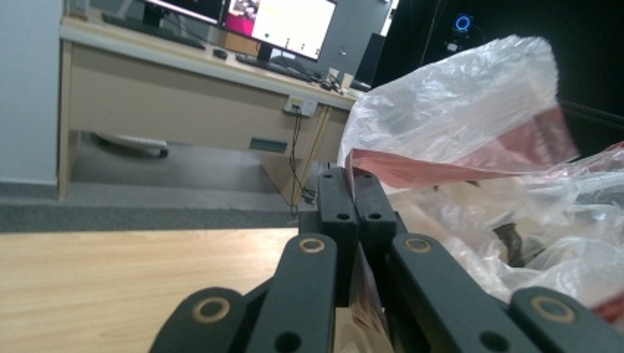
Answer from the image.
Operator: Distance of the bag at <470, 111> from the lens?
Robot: 0.164 metres
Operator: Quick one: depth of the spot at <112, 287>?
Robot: 0.400 metres
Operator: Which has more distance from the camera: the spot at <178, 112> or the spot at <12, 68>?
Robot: The spot at <178, 112>
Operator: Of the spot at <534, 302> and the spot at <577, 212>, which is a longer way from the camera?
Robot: The spot at <577, 212>
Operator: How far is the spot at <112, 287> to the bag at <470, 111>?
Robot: 0.444 metres
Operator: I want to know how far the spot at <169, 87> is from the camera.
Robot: 1.356 metres
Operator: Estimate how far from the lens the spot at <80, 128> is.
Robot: 1.292 metres
